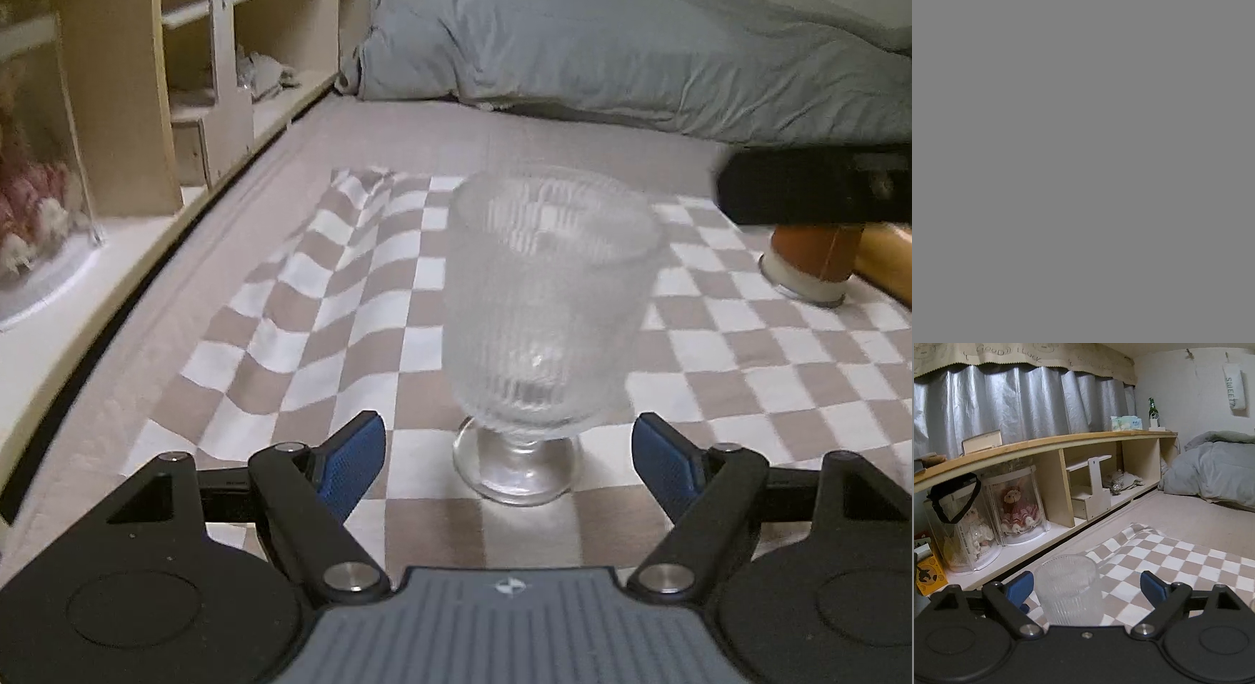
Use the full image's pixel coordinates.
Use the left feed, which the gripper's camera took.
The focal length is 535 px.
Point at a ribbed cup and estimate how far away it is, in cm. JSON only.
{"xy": [550, 319], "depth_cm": 15.8}
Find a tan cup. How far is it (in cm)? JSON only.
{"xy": [910, 269], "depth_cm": 36.9}
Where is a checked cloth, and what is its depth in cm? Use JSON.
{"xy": [760, 370], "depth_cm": 30.1}
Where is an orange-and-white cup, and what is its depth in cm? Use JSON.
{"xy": [814, 258], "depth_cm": 36.0}
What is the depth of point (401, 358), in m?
0.28
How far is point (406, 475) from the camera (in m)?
0.22
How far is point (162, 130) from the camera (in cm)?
37.9
